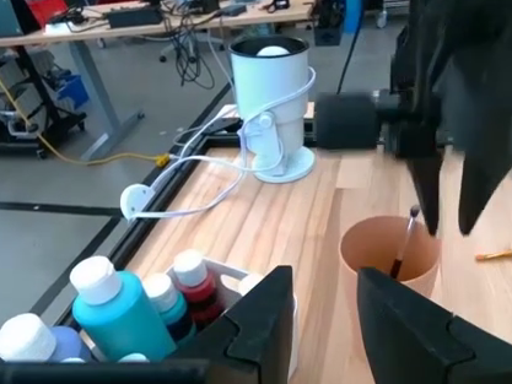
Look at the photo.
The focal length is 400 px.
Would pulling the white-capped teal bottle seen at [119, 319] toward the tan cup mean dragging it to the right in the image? Yes.
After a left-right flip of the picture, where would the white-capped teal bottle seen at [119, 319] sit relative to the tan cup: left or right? Right.
